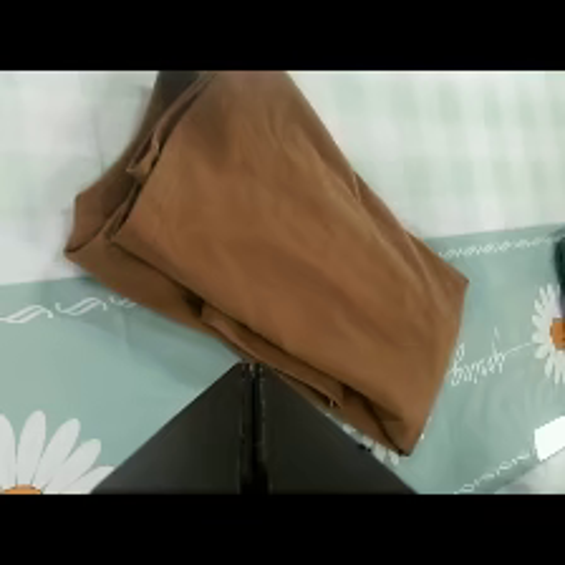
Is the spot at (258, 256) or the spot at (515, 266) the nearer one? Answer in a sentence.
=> From the camera's viewpoint, the closer of the spot at (258, 256) and the spot at (515, 266) is the spot at (258, 256).
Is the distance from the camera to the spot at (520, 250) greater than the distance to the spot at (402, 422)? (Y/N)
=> Y.
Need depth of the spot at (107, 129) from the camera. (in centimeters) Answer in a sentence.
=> The distance from the camera to the spot at (107, 129) is 39.1 cm.
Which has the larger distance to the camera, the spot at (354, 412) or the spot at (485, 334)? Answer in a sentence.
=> When the spot at (354, 412) and the spot at (485, 334) are compared by camera distance, the farther is the spot at (485, 334).
